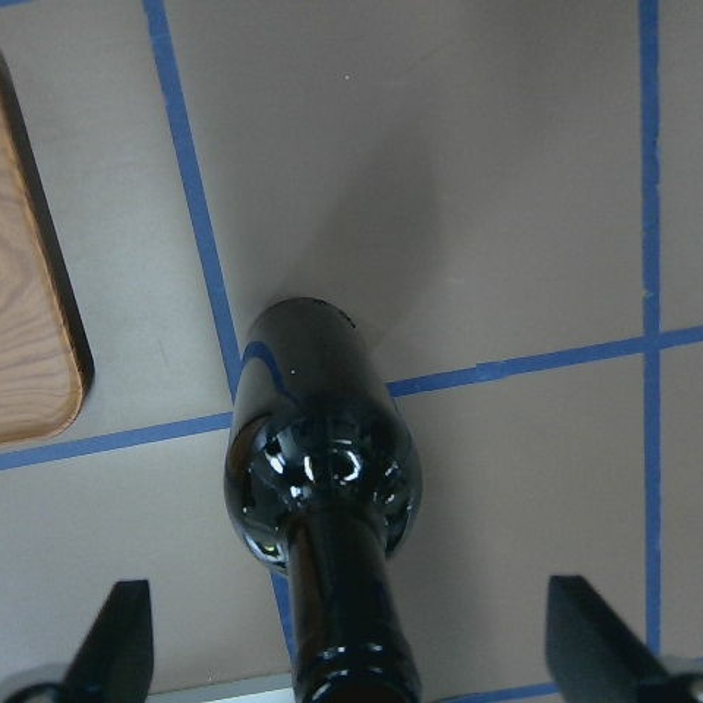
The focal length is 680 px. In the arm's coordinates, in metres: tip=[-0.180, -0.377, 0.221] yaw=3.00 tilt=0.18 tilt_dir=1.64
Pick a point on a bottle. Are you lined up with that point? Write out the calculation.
Bottle: at (322, 476)
Spot straight below the gripper: (329, 505)
Gap right in the picture ≈ 0.000 m
Gap up in the picture ≈ 0.001 m
Picture right, in the arm's axes = (cos(yaw), sin(yaw)) = (cos(3.00), sin(3.00)) = (-0.990, 0.141)
Picture up, in the arm's axes = (-sin(yaw), cos(yaw)) = (-0.141, -0.990)
Move = gap right × picture right + gap up × picture up = 0.000 × (-0.990, 0.141) + 0.001 × (-0.141, -0.990) = (0.000, -0.001) m
Target = tip + move = (-0.180, -0.377) + (0.000, -0.001) = (-0.180, -0.378) m
Distance to move = √(0.000² + (-0.001)²) = 0.001 m
Lined up (within 0.02 m)? 0.001 < 0.02, so yes
